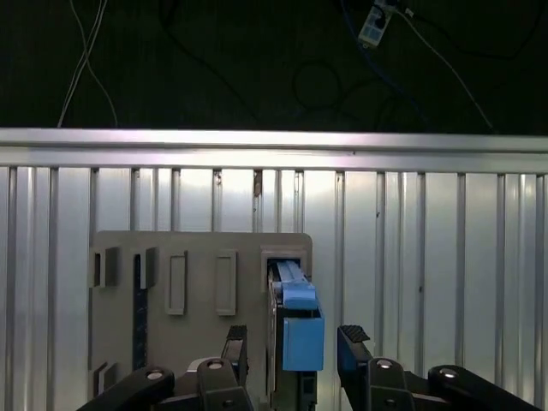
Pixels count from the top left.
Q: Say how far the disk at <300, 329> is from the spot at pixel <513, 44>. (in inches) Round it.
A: ~57 in
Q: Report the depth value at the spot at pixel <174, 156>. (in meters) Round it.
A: It's 0.33 m away.
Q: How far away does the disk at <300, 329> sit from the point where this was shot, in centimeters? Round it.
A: Maybe 17 cm.
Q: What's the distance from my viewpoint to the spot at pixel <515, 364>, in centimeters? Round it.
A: I'd say 33 cm.
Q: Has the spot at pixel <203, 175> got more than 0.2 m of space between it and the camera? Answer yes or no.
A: yes
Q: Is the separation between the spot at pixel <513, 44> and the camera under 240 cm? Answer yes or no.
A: yes
